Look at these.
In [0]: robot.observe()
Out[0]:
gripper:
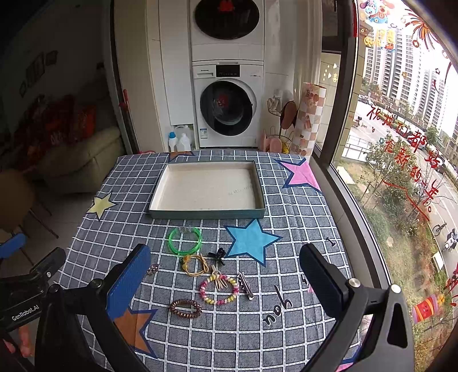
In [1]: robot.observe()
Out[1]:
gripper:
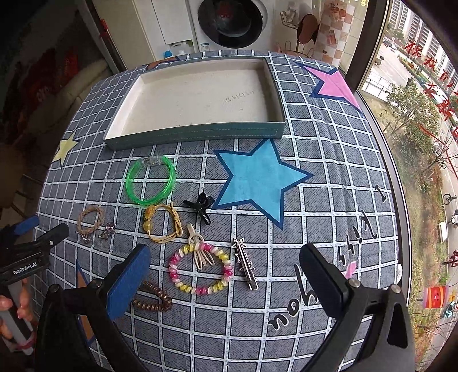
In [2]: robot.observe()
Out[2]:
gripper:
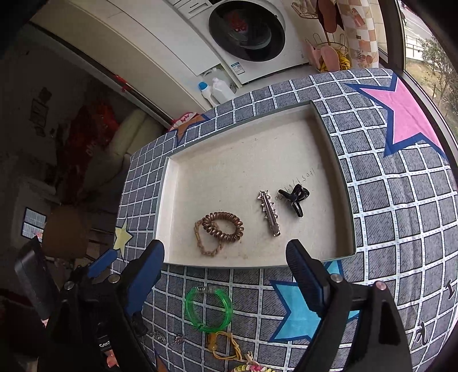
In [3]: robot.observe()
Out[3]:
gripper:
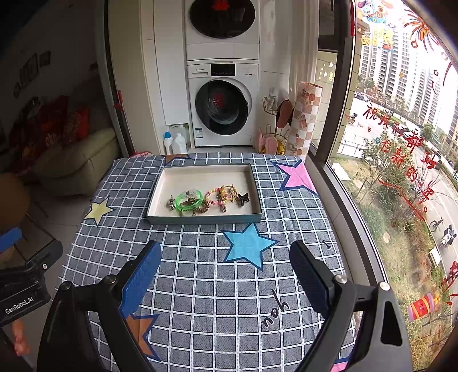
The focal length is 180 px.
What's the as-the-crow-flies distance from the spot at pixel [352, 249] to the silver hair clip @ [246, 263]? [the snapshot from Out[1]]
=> Approximately 5.7 in
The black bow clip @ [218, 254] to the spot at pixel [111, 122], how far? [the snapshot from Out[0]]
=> Approximately 61.5 in
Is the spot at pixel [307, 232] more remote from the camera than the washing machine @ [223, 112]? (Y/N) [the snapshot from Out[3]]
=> N
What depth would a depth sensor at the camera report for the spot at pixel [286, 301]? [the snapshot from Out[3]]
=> Approximately 11.7 in
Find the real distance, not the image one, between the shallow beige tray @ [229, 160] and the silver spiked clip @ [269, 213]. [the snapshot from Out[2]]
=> Approximately 4.8 in
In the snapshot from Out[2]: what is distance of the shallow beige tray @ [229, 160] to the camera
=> Approximately 11.4 in
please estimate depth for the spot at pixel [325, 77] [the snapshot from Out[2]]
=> Approximately 9.2 in
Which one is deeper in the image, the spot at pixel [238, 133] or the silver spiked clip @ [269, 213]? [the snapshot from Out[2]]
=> The spot at pixel [238, 133]
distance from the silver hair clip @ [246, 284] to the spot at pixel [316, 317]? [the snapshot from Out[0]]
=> Approximately 6.5 in
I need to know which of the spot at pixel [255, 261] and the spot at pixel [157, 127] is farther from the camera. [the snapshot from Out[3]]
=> The spot at pixel [157, 127]
